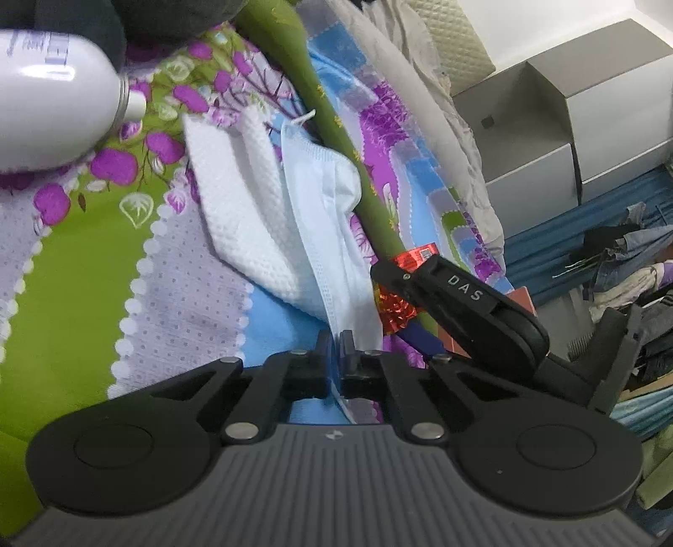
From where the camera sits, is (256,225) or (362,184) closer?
(256,225)

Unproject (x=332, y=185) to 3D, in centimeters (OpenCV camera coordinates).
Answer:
(-0.2, -5.6, 22.3)

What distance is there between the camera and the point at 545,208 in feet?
6.435

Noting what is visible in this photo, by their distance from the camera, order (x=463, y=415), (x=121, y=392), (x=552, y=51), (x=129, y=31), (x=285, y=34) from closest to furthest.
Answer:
(x=463, y=415)
(x=121, y=392)
(x=129, y=31)
(x=285, y=34)
(x=552, y=51)

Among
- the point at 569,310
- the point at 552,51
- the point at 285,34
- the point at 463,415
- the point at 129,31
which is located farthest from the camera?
the point at 569,310

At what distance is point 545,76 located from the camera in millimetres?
1288

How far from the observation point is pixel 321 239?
18.7 cm

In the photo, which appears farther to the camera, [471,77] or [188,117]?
[471,77]

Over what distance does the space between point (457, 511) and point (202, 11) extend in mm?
235

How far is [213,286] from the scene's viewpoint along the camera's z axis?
14.1cm

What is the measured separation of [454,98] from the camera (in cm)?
171.9

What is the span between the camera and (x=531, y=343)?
12.3 centimetres

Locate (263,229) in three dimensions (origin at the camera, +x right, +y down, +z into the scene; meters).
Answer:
(-0.041, -0.019, 0.173)

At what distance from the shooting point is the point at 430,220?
1.551ft

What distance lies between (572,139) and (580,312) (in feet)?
4.066

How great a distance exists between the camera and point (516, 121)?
5.764 feet

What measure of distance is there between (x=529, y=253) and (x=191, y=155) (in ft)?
8.472

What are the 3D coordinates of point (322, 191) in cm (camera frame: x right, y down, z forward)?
(-0.9, -4.9, 21.2)

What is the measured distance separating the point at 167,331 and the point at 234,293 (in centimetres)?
4.2

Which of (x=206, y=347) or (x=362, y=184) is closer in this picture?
(x=206, y=347)

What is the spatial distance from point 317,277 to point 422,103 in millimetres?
441

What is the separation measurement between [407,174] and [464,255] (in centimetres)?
24.9

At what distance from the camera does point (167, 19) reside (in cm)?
11.7
